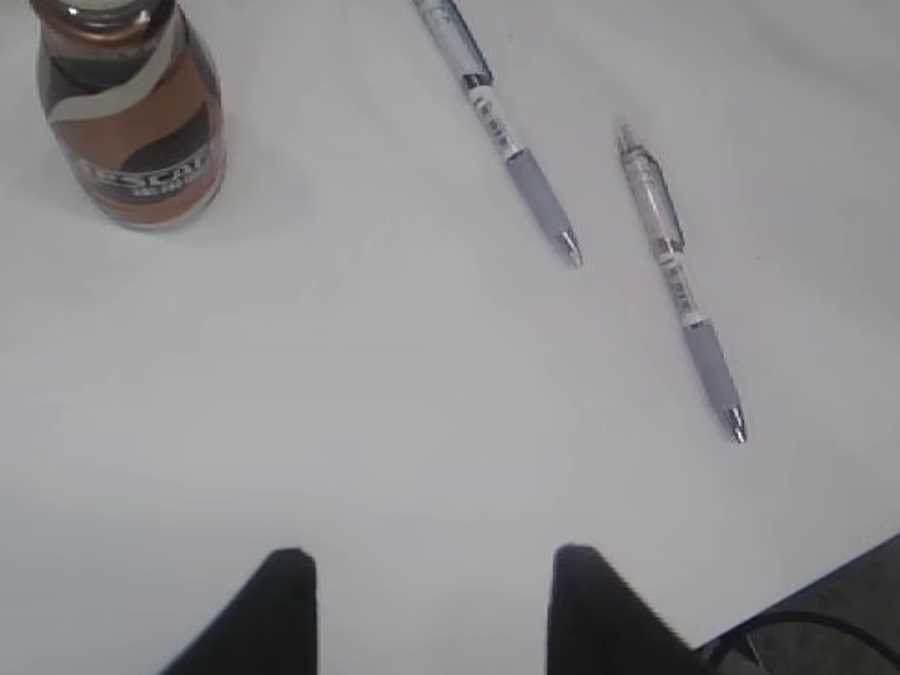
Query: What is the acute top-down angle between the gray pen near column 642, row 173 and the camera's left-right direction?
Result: ~70 degrees
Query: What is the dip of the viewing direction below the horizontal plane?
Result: ~74 degrees
